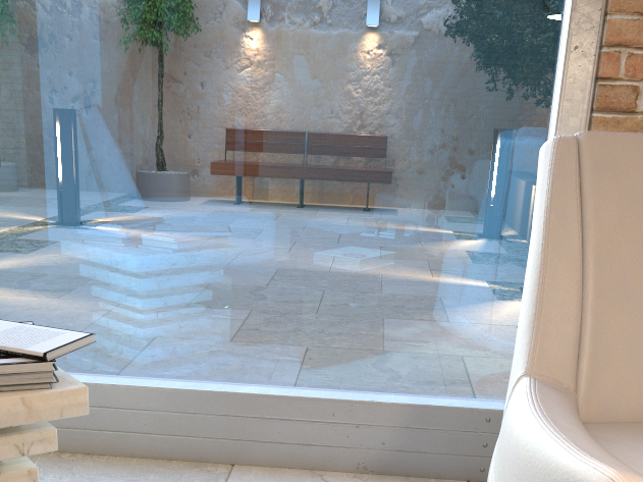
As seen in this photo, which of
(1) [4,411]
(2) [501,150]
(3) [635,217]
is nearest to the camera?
(1) [4,411]

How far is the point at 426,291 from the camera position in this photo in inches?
99.8

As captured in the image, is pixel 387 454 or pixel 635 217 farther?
pixel 387 454

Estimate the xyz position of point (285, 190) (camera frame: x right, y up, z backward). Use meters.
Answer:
(-0.10, 0.13, -2.53)

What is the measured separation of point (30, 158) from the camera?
2561 millimetres

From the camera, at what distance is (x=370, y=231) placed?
2.53 m

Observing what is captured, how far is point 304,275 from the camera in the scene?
255 centimetres

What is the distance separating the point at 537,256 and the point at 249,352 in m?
0.99

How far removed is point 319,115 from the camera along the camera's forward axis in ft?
8.19

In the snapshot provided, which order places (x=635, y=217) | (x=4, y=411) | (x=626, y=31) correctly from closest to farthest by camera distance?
(x=4, y=411) < (x=635, y=217) < (x=626, y=31)

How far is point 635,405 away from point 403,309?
797 millimetres

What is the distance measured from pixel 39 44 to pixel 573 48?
139 cm

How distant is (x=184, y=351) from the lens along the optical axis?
260 cm

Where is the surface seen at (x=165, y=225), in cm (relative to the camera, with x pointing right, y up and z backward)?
(-44, 4, -256)

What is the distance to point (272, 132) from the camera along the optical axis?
2.51 meters

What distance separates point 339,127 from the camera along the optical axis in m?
2.50

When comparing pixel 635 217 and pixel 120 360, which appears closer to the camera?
pixel 635 217

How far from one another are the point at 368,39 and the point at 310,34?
15cm

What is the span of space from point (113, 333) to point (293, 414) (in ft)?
1.91

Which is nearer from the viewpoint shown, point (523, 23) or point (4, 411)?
point (4, 411)

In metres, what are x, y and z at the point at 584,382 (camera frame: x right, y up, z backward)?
(0.56, -0.30, -1.87)

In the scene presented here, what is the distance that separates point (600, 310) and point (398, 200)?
756 millimetres

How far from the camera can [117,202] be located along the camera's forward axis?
2.56 meters
